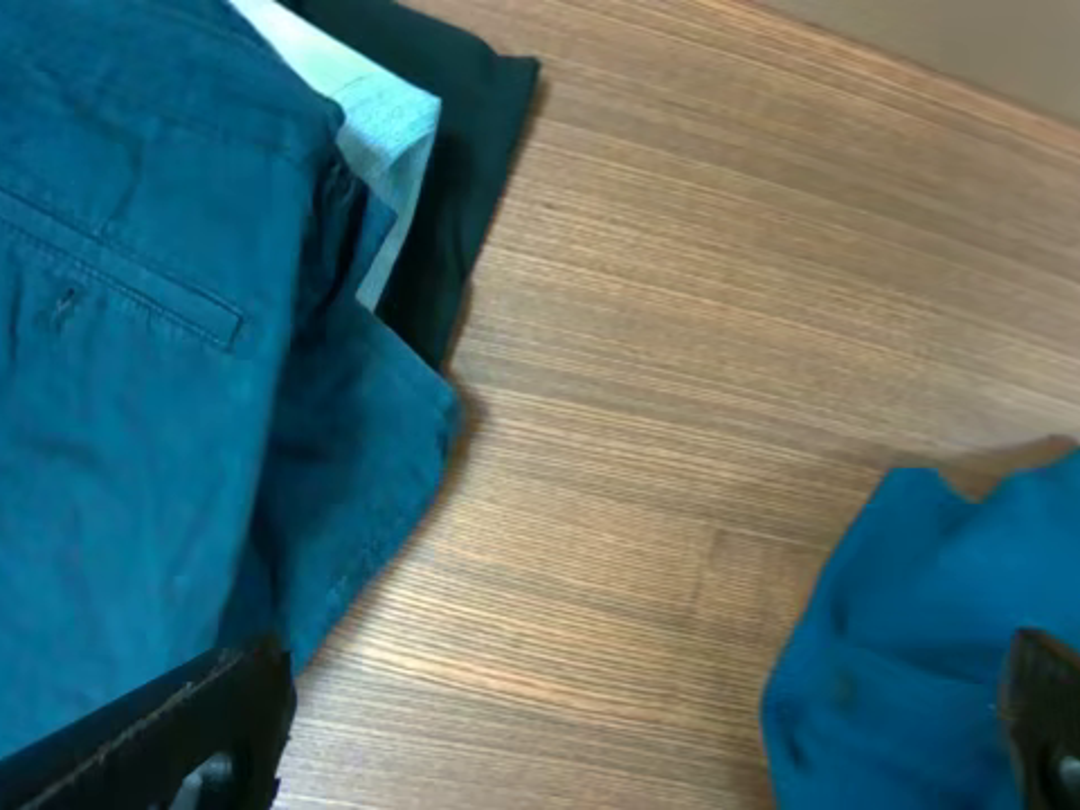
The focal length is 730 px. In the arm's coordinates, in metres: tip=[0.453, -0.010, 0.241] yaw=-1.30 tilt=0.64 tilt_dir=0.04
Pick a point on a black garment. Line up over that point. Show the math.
Black garment: at (421, 48)
Going straight down, the gripper lands at: (557, 567)
Error right in the picture ≈ -0.073 m
Error up in the picture ≈ 0.246 m
Picture right, in the arm's axes = (cos(yaw), sin(yaw)) = (cos(-1.30), sin(-1.30)) = (0.267, -0.964)
Picture up, in the arm's axes = (-sin(yaw), cos(yaw)) = (0.964, 0.267)
Move = error right × picture right + error up × picture up = -0.073 × (0.267, -0.964) + 0.246 × (0.964, 0.267) = (0.218, 0.136) m
New position = tip + move = (0.453, -0.010) + (0.218, 0.136) = (0.671, 0.126) m
Distance to move = √(0.218² + 0.136²) = 0.257 m
Lined up to begin with (within 0.02 m)? 0.257 ≥ 0.02, so no
